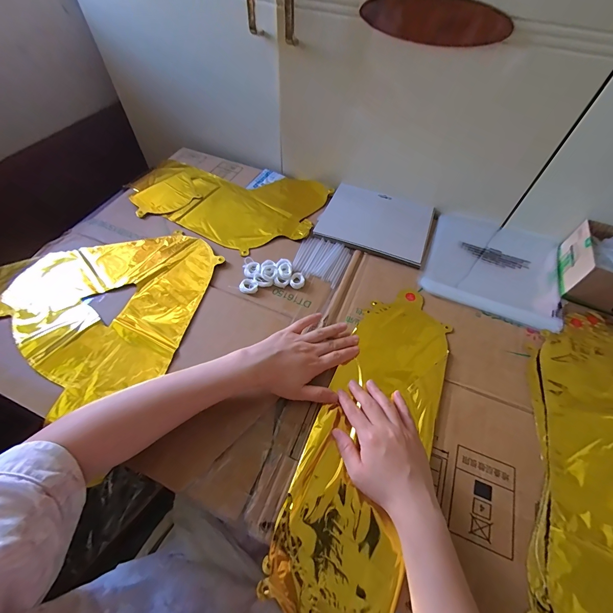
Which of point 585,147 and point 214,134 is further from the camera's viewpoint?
point 214,134

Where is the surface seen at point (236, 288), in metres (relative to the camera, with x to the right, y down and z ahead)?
(-0.110, -0.028, 0.481)

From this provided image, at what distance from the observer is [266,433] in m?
0.368

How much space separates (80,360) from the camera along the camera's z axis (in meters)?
0.405

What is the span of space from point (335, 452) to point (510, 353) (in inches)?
11.43

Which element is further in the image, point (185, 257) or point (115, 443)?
point (185, 257)

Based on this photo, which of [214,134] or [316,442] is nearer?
[316,442]

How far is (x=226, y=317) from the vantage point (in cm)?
45.2

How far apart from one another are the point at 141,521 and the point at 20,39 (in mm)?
1209

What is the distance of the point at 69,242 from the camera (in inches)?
20.94

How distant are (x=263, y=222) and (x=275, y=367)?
312 mm

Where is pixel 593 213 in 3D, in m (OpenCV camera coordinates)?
(0.500, -0.162, 0.533)

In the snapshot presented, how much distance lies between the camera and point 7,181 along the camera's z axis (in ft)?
2.443

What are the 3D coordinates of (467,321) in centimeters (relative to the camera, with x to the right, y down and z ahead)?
(24.6, 2.2, 46.6)

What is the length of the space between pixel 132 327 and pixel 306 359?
0.256m

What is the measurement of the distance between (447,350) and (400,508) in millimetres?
216

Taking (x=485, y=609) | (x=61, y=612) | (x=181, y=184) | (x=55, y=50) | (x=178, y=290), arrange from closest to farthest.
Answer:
(x=61, y=612), (x=485, y=609), (x=178, y=290), (x=181, y=184), (x=55, y=50)

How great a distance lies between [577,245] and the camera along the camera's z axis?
504mm

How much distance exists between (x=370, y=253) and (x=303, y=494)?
1.258 ft

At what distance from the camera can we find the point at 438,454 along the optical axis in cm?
36.3

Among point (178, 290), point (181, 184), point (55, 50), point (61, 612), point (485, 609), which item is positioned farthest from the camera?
point (55, 50)

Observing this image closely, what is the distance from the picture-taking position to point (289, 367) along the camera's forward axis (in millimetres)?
374

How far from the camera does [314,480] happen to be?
1.111 feet
